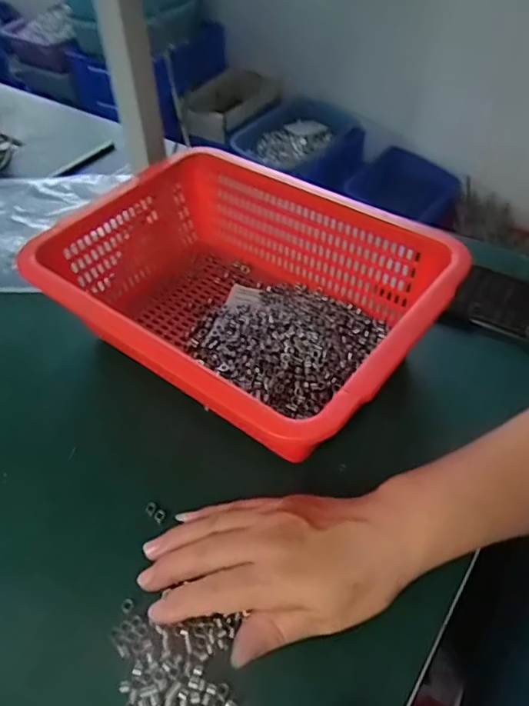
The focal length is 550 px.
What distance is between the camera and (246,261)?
1.896 feet

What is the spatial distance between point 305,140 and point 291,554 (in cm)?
181.2

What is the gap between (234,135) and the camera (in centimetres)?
189.7

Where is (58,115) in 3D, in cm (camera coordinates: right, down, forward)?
(-32.3, -37.3, 86.9)

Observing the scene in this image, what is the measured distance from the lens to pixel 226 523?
1.173 ft

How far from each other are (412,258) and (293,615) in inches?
11.44

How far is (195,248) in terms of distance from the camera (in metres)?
0.584

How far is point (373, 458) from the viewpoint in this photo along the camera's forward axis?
59.3 cm

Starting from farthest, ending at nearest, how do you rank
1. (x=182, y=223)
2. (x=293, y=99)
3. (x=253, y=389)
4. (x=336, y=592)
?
(x=293, y=99)
(x=182, y=223)
(x=253, y=389)
(x=336, y=592)

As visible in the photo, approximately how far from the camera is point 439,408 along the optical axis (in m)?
0.552

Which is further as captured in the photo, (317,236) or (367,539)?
(317,236)

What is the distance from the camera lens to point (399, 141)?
2010 millimetres

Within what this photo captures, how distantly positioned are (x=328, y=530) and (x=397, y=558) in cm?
4.2

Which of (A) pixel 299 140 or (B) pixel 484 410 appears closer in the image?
(B) pixel 484 410

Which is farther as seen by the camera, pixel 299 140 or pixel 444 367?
pixel 299 140

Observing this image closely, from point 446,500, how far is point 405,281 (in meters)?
0.208

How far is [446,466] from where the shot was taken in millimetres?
348

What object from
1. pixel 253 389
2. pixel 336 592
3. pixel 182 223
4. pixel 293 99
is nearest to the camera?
pixel 336 592

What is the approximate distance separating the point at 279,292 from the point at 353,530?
26.9 centimetres

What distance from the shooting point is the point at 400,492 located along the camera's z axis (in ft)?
1.126

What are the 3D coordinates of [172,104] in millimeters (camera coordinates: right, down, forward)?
(-307, -831, 1848)

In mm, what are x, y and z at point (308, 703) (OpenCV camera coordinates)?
(25, 198, 312)

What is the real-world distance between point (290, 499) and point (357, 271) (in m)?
0.228
